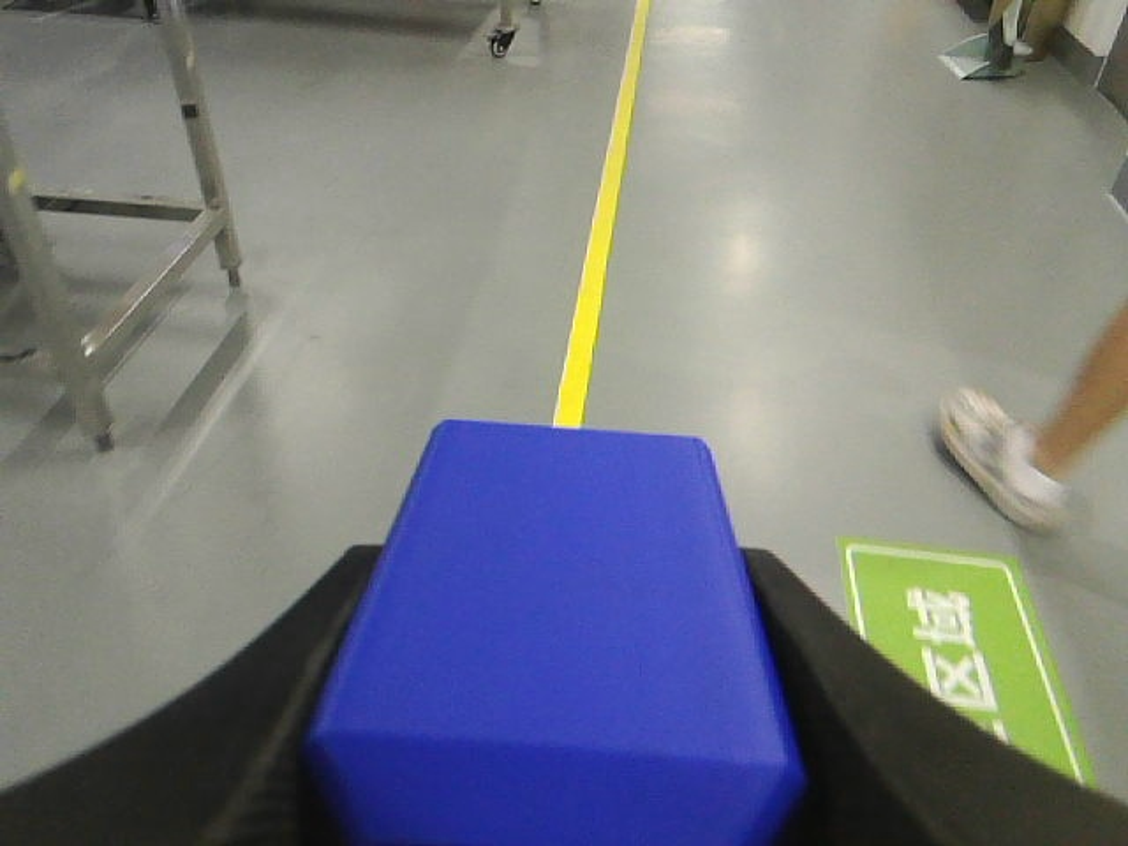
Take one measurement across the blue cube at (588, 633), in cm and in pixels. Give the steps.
Actual size ≈ 4.5 cm
Edges: (348, 633), (764, 633)
Size in pixels = 764 - 348 = 416 px
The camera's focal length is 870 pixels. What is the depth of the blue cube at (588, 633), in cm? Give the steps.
Depth = focal length * actual size / size in pixels = 870 * 4.5 / 416 = 9.4 cm
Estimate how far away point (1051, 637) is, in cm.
133.1
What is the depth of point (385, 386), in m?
1.738
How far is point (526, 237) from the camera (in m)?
2.231
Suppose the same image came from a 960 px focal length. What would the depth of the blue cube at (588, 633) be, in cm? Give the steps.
Depth = focal length * actual size / size in pixels = 960 * 4.5 / 416 = 10.4 cm
